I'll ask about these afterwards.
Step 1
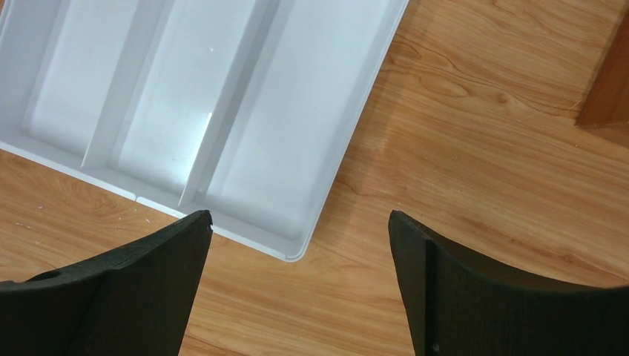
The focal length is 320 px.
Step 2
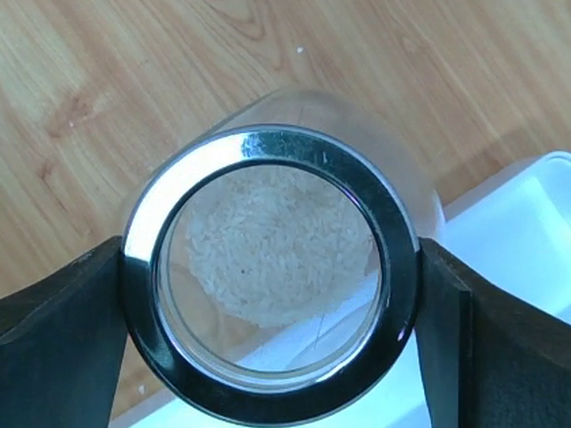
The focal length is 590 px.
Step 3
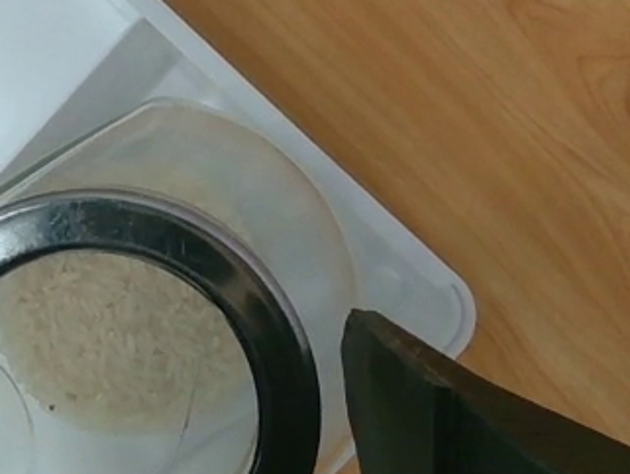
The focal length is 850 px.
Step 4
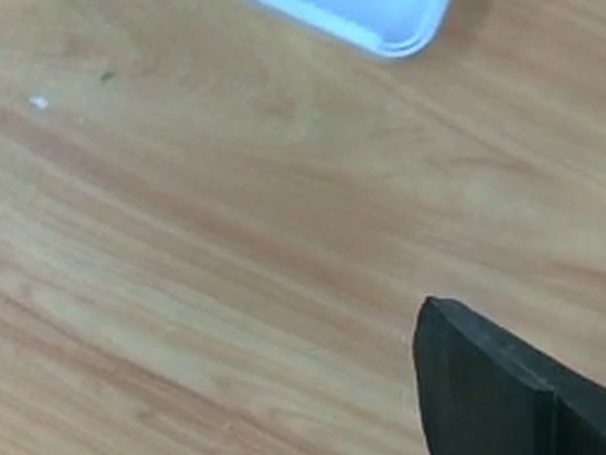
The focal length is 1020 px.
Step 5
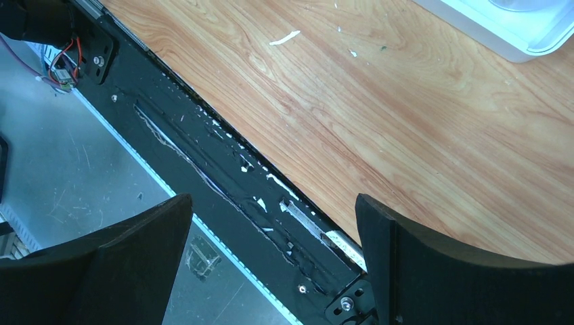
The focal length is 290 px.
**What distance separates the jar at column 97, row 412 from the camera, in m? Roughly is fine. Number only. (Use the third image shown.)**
0.13

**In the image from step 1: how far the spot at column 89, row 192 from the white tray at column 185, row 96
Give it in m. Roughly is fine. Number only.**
0.12

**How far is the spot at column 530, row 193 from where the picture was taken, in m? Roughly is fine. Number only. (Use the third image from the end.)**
0.24

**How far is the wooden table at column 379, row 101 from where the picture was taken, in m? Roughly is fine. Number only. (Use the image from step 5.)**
0.26

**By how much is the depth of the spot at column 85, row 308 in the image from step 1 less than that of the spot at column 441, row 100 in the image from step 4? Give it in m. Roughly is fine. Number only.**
0.28

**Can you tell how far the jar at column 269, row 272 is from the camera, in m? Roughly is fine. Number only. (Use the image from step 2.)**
0.14

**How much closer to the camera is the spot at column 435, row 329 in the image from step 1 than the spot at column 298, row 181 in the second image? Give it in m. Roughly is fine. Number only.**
0.04

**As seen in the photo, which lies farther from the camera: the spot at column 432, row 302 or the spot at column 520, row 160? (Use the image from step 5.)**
spot at column 520, row 160

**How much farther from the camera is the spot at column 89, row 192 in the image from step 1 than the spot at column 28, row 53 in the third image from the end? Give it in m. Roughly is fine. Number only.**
0.06

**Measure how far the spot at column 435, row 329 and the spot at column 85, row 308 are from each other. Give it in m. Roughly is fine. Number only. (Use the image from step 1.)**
0.09

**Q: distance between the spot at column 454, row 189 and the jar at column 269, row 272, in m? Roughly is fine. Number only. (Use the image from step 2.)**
0.18

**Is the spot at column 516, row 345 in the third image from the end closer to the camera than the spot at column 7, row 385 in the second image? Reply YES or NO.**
NO.

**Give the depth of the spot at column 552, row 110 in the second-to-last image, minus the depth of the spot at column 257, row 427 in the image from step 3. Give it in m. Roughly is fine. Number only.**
0.21

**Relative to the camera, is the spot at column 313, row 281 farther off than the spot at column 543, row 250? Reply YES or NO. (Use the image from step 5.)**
YES.

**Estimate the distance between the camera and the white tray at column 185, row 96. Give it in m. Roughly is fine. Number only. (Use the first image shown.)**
0.27

